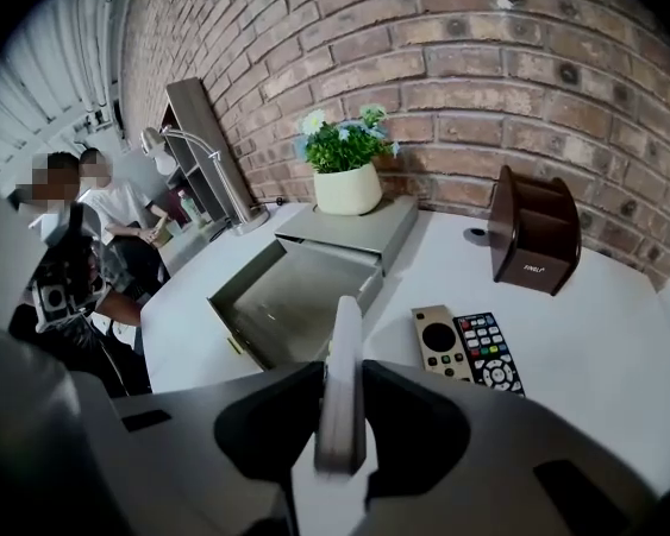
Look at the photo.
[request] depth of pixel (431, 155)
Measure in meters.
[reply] ~0.291m
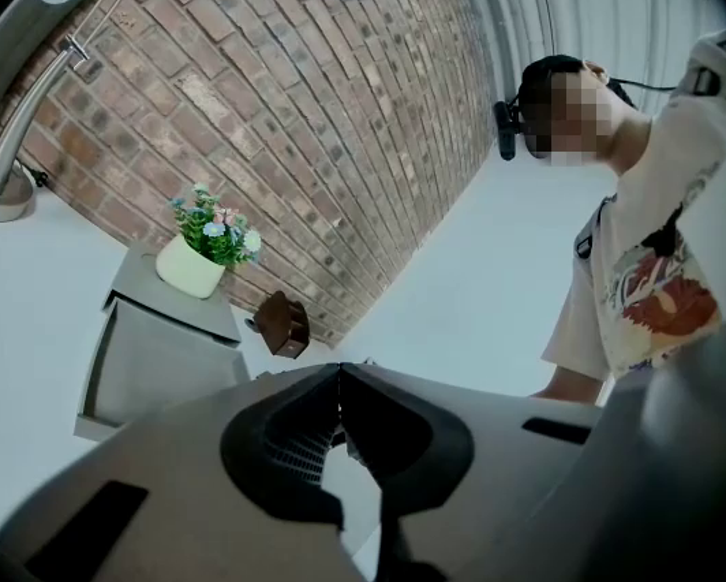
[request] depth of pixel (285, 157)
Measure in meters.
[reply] ~0.411m
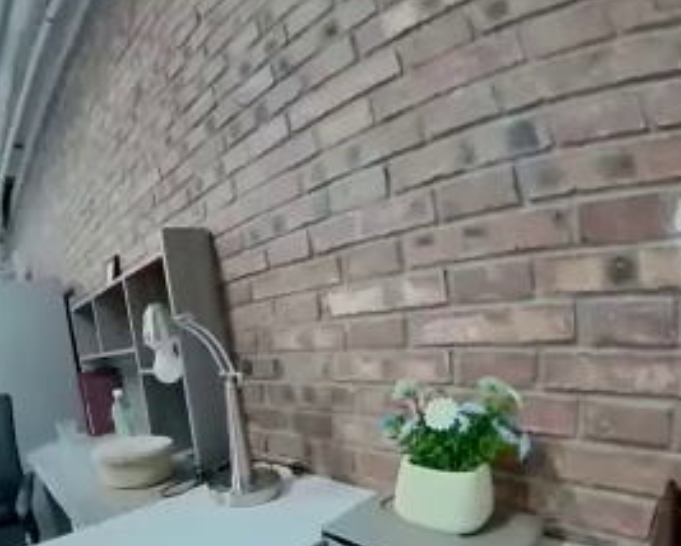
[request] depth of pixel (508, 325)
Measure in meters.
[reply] ~0.561m
